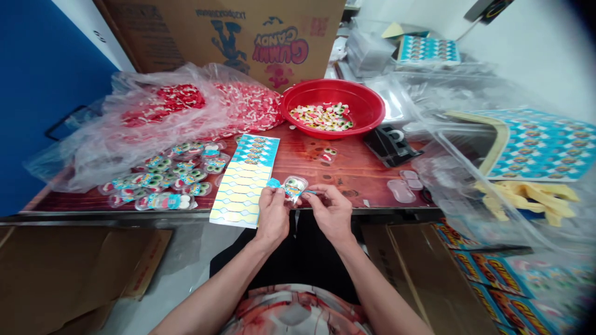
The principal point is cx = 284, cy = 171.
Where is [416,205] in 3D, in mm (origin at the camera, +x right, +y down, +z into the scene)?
(341, 116, 378)

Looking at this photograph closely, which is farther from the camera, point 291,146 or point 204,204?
point 291,146

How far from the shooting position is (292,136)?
488mm

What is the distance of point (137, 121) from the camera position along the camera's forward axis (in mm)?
418

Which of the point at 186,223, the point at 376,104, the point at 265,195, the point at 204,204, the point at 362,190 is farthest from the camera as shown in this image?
the point at 186,223

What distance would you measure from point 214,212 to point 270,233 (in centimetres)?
17.1

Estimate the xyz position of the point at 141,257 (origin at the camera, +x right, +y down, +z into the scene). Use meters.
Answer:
(-0.763, 0.612, 0.776)

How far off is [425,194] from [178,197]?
629 millimetres

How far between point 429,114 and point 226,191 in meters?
0.705

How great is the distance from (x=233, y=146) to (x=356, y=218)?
0.871 meters

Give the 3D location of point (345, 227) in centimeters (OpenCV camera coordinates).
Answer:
(9.9, 12.1, 23.7)

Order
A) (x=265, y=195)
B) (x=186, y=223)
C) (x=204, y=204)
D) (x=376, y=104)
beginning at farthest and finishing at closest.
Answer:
(x=186, y=223) → (x=376, y=104) → (x=204, y=204) → (x=265, y=195)

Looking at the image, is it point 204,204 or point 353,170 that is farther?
point 353,170

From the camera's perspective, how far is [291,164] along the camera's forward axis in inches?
16.69

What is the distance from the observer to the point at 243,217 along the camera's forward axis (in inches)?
12.38

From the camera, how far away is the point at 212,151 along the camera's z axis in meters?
0.390

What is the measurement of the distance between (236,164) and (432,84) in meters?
0.758

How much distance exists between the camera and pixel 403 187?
394 millimetres

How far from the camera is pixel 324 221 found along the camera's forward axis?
0.245m

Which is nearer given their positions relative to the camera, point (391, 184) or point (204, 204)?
point (204, 204)

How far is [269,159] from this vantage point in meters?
0.409

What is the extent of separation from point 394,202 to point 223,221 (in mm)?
423

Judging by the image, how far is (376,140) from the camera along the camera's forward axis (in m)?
0.429
